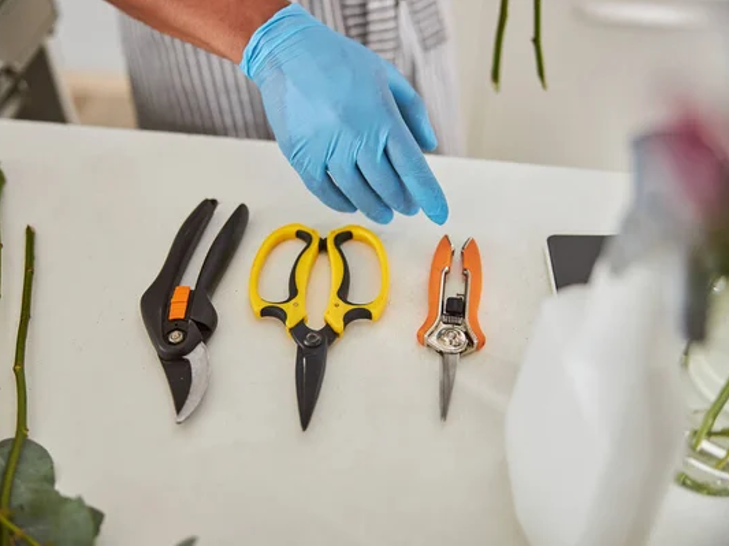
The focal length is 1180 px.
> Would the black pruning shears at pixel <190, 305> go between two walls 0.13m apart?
yes
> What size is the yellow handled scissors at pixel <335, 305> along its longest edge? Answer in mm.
174
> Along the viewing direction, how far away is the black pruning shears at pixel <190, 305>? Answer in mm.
1035
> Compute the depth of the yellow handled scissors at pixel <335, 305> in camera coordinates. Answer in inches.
40.6
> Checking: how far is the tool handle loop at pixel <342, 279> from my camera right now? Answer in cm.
105.7
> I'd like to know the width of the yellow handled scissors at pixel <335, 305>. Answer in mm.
116
